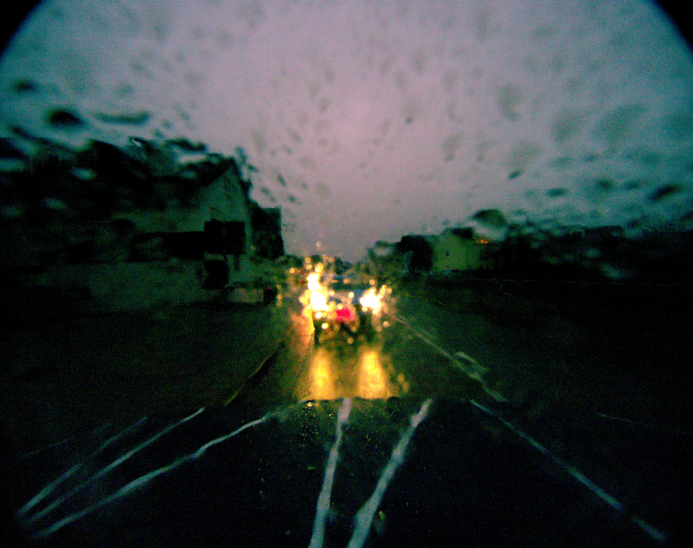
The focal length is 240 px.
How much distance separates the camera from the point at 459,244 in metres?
41.9

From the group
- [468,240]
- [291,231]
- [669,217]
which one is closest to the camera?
[669,217]

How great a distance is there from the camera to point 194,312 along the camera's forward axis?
10.2 m

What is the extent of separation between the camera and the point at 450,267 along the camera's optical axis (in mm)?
44376

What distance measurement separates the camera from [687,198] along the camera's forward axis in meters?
11.4

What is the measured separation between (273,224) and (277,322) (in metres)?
28.1

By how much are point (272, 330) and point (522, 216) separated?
38311mm

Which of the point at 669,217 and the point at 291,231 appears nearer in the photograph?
the point at 669,217

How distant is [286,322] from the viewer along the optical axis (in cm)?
877

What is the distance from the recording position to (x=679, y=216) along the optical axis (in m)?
11.4

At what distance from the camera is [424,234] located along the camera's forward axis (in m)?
62.6

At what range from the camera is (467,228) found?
4355 cm

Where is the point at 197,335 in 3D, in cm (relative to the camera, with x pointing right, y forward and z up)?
(-424, 686, -166)

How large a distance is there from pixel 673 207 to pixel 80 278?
2838 cm

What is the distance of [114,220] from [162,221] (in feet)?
8.57

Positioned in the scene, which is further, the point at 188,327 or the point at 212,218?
the point at 212,218

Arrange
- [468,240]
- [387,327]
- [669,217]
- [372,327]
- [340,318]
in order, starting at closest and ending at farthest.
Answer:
[340,318] < [372,327] < [387,327] < [669,217] < [468,240]

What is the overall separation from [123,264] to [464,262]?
42.1 metres

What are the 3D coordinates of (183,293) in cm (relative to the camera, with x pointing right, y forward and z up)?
(-754, 1114, -76)

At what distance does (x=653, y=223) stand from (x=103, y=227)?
29716 millimetres

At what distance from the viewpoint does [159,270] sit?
11020 millimetres

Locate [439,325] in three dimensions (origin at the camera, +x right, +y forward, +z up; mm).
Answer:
(2835, 7560, -1503)

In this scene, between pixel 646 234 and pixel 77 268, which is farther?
pixel 646 234
